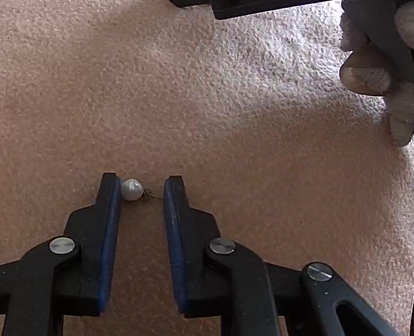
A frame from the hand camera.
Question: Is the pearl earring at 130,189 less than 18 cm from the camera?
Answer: Yes

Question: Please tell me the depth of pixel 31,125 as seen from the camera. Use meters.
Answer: 0.121 m

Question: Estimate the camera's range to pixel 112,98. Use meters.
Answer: 0.139 m

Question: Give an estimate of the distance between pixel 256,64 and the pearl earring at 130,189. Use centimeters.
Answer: 10.3 cm

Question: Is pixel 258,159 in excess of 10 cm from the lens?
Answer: Yes

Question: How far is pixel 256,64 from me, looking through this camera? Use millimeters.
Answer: 175 mm

